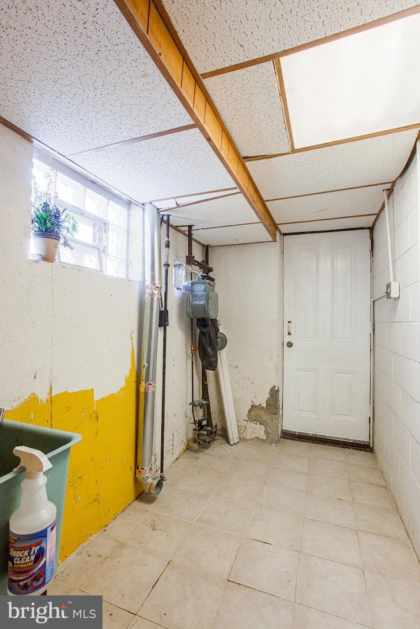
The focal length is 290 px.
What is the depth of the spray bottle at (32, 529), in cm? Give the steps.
Edges: (34, 449), (31, 595)
Physical size ≈ 35.3 cm
Apparent size = √((34 - 31)² + (595 - 449)²) = 146 px
Depth = focal length · physical size / apparent size = 290 · 35.3 / 146 = 70.1 cm
